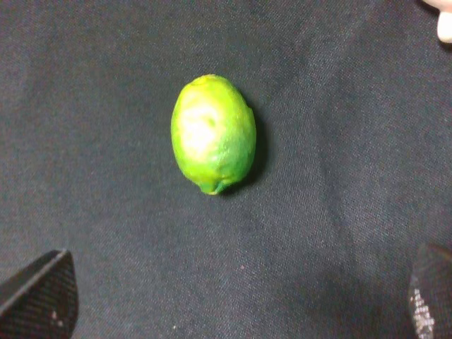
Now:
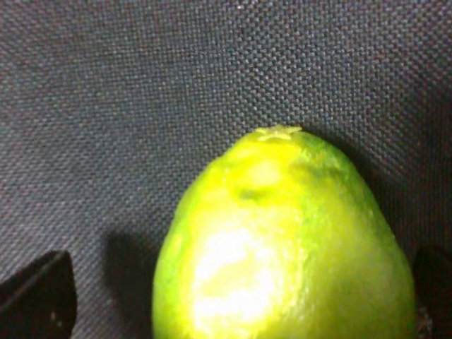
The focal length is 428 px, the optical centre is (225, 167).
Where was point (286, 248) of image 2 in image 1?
[205, 93]
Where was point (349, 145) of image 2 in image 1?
[239, 89]
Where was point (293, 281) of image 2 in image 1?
[207, 100]
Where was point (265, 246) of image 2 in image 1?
[199, 93]
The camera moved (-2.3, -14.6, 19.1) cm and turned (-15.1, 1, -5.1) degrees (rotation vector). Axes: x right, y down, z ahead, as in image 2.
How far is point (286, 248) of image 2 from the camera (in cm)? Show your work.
Same point in image 1: (205, 93)
Lens distortion: small
Corrected for the turn = (205, 93) rotated by (15.1, -1, 5.1) degrees = (208, -34)
Disparity in y = -34 - 248 = -282 px
Pixels from centre = -34 - 167 = -201 px
Depth = (focal length · move down - pixels from centre · move ahead) / disparity = (428 · (-14.6) - (-201) · 19.1) / (-282) = (-6248.8 - (-3839.1)) / (-282) = -2409.7 / (-282) = 8.5 cm
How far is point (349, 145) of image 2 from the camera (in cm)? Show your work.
Same point in image 1: (239, 89)
Lens distortion: small
Corrected for the turn = (239, 89) rotated by (15.1, -1, 5.1) degrees = (245, -35)
Disparity in y = -35 - 145 = -180 px
Pixels from centre = -35 - 167 = -202 px
Depth = (focal length · move down - pixels from centre · move ahead) / disparity = (428 · (-14.6) - (-202) · 19.1) / (-180) = (-6248.8 - (-3858.2)) / (-180) = -2390.6 / (-180) = 13.3 cm
